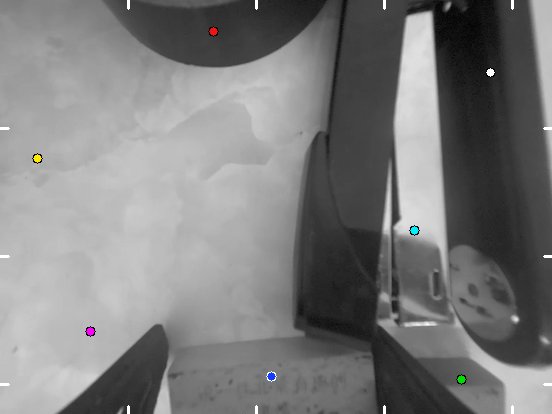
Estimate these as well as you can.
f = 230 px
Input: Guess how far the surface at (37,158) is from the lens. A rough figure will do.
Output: 4 in
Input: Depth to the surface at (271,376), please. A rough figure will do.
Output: 3 in
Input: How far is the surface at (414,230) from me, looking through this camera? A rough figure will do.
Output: 3 in
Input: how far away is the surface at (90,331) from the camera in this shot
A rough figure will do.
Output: 4 in
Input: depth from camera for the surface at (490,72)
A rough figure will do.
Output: 3 in
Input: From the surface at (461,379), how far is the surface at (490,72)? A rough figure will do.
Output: 4 in
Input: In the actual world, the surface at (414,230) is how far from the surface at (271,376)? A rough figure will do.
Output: 3 in
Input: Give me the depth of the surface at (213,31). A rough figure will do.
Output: 3 in
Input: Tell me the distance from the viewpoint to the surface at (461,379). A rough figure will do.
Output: 3 in
